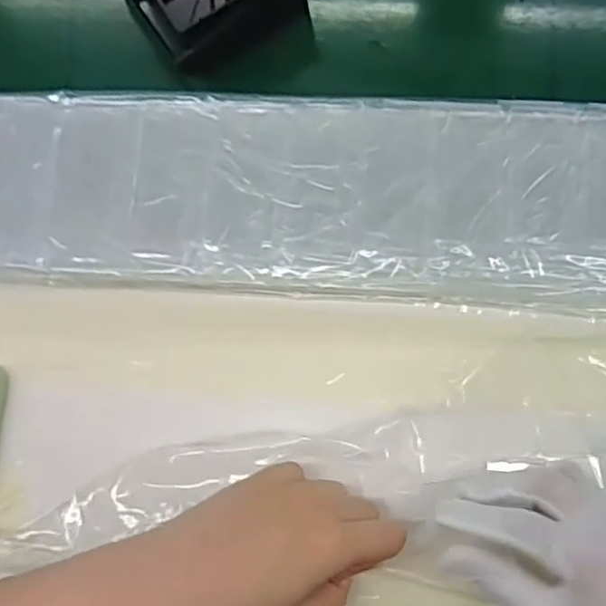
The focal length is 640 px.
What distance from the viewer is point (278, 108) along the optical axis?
0.392m

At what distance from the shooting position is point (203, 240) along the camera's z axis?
0.381m

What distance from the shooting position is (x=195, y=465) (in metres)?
0.377

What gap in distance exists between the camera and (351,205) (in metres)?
0.374

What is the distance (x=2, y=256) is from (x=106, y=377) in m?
0.082

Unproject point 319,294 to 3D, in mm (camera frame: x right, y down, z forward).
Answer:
(13, -3, 393)

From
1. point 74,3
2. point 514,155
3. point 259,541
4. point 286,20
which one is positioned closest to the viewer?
point 259,541

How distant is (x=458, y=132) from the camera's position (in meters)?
0.374

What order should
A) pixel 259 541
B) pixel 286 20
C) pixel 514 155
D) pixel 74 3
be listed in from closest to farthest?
pixel 259 541, pixel 514 155, pixel 286 20, pixel 74 3

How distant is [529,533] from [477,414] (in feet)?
0.305

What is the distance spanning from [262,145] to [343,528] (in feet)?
0.706

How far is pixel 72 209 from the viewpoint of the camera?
0.397 metres

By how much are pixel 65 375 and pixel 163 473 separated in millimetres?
86

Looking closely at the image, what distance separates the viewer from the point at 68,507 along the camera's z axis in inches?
15.02

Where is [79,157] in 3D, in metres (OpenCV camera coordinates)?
(-0.115, -0.075, 0.404)

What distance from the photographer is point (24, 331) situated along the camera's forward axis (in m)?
0.416

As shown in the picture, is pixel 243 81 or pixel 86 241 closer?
pixel 86 241

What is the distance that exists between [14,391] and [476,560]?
282mm

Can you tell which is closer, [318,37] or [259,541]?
[259,541]

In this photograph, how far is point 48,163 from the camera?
406 millimetres

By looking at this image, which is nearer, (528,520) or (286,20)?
(528,520)

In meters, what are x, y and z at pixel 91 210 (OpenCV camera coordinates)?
(-0.109, -0.046, 0.396)

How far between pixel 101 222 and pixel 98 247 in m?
0.015
